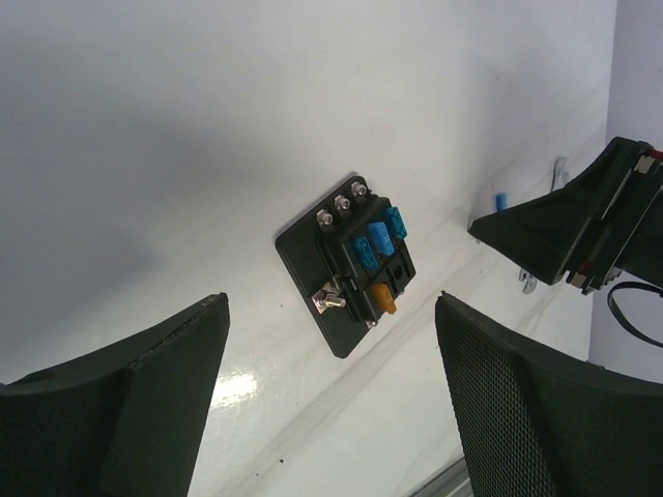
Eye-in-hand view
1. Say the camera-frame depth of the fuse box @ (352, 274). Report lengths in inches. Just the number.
8.3
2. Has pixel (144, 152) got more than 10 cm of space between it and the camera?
yep
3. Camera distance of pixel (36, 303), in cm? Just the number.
13.3
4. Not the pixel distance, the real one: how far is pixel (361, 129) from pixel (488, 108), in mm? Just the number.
164
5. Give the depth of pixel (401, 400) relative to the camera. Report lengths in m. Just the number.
0.281
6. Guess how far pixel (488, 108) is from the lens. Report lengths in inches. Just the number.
13.4
